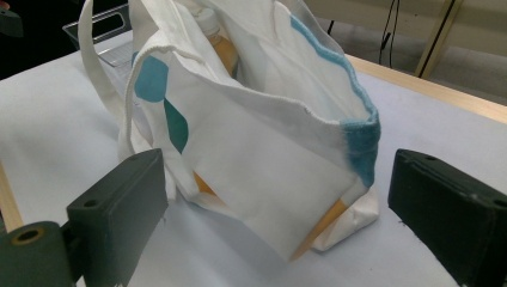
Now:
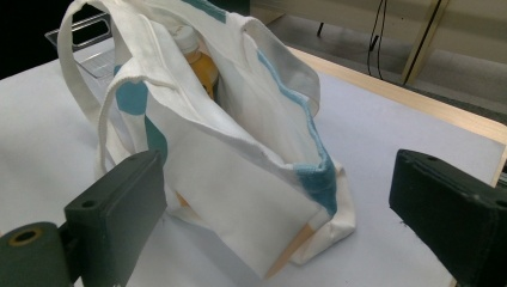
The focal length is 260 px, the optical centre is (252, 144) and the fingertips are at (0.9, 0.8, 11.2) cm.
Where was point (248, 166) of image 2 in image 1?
[276, 139]
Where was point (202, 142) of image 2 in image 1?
[226, 120]
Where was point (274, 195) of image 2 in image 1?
[303, 171]
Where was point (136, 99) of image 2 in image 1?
[155, 83]
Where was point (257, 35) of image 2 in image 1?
[289, 3]
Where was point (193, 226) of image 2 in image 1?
[211, 213]
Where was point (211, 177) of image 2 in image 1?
[233, 158]
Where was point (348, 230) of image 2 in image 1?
[371, 217]
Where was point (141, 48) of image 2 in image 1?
[167, 23]
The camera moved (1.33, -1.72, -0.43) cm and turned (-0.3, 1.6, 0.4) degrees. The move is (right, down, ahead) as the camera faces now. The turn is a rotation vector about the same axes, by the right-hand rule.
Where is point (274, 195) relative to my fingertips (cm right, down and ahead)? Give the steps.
In image 1: (303, 171)
Lens distortion: small
With the camera's turn undone = (303, 171) rotated by (0.3, -1.6, -0.4) degrees = (296, 169)
Shift in y = 169 - 195 = -26 px
Pixels from centre = 169 - 144 = 25 px
Depth = (focal length * move down - pixels from centre * move ahead) / shift = (260 * (-1.72) - 25 * (-0.43)) / (-26) = (-447.2 - (-10.75)) / (-26) = -436.45 / (-26) = 16.8 cm
Right of the camera = (x - centre x) * depth / focal length = (274 - 252) * 16.8 / 260 = 1.4 cm
Down from the camera = (y - centre y) * depth / focal length = (195 - 144) * 16.8 / 260 = 3.3 cm
Offset = (right, down, depth) - fingertips = (1.4, 3.3, 16.8) - (0.9, 0.8, 11.2) = (0.5, 2.5, 5.6) cm
Would the fingertips close on that exact spot? no
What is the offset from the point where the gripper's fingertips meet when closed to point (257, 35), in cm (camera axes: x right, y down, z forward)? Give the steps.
In image 1: (289, 3)
Lens distortion: small
With the camera's turn undone = (289, 3) rotated by (0.3, -1.6, -0.4) degrees = (281, 2)
Shift in y = 2 - 35 = -33 px
Pixels from centre = 2 - 144 = -142 px
Depth = (focal length * move down - pixels from centre * move ahead) / shift = (260 * (-1.72) - (-142) * (-0.43)) / (-33) = (-447.2 - 61.06) / (-33) = -508.26 / (-33) = 15.4 cm
Right of the camera = (x - centre x) * depth / focal length = (257 - 252) * 15.4 / 260 = 0.3 cm
Down from the camera = (y - centre y) * depth / focal length = (35 - 144) * 15.4 / 260 = -6.5 cm
Offset = (right, down, depth) - fingertips = (0.3, -6.5, 15.4) - (0.9, 0.8, 11.2) = (-0.6, -7.3, 4.2) cm
Would the fingertips close on that exact spot? no
